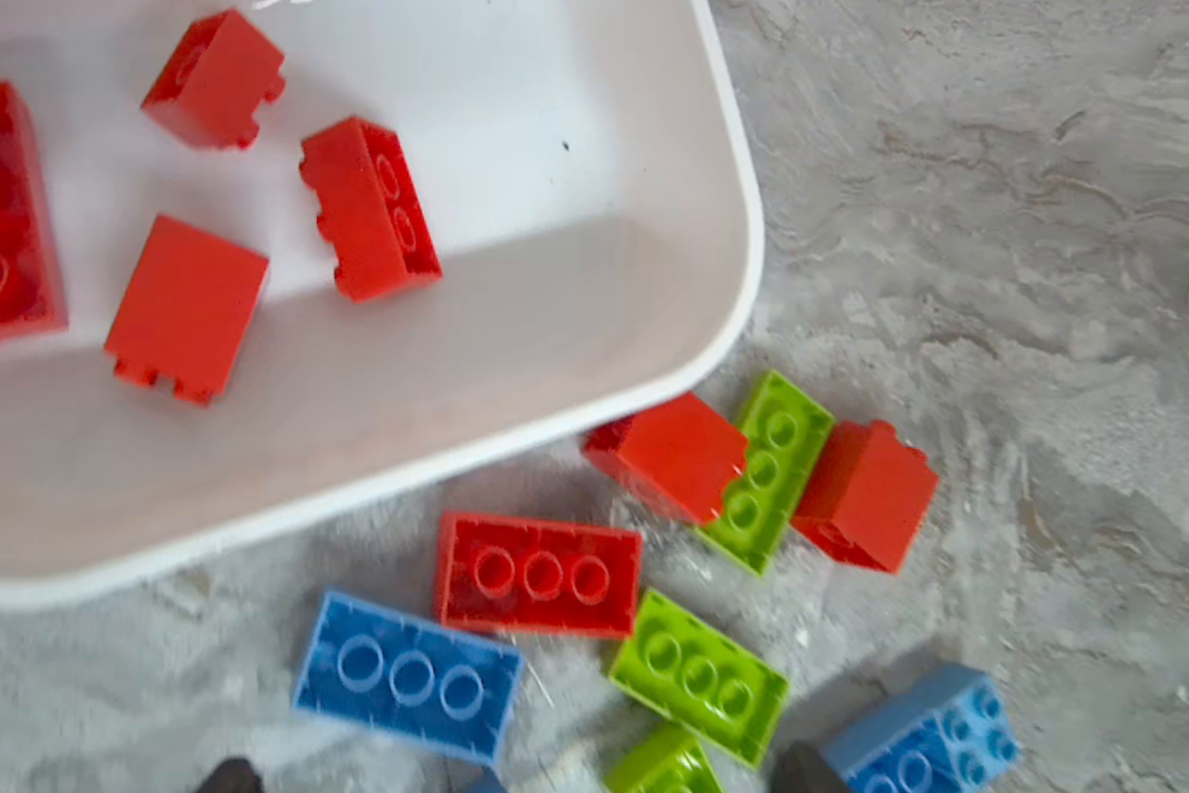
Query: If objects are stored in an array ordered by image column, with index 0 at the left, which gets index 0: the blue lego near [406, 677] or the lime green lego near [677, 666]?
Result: The blue lego.
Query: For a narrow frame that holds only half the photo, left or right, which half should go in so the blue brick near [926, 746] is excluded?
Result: Left.
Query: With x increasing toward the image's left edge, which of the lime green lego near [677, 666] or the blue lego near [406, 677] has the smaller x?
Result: The lime green lego.
